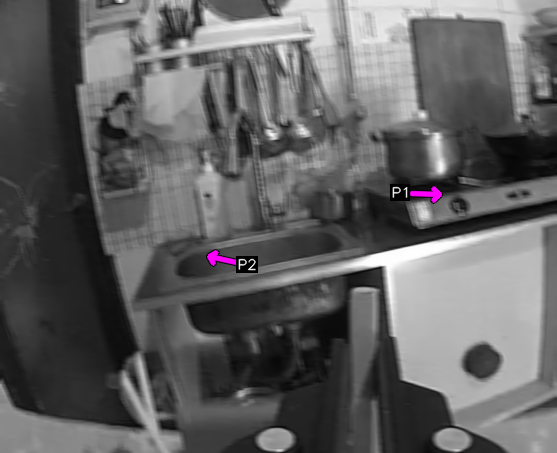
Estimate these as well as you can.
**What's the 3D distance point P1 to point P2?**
Approx. 0.68m

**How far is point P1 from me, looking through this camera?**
Approx. 1.21m

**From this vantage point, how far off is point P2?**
Approx. 1.33m

